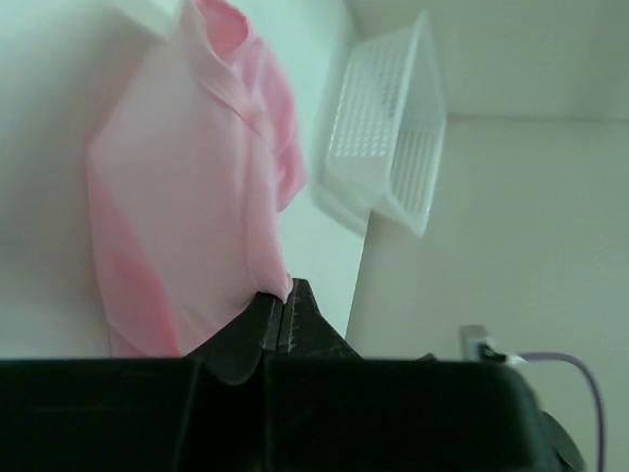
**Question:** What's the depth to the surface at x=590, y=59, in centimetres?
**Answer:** The camera is 60.9 centimetres from the surface at x=590, y=59.

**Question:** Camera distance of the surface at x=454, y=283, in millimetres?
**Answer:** Somewhere near 794 millimetres.

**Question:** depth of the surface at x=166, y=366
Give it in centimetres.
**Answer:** Roughly 3.5 centimetres.

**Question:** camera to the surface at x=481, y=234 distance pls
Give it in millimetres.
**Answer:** Approximately 797 millimetres.

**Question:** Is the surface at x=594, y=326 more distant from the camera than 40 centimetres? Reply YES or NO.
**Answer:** YES.

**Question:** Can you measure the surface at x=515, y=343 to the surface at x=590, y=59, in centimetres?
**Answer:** Roughly 45.5 centimetres in a straight line.

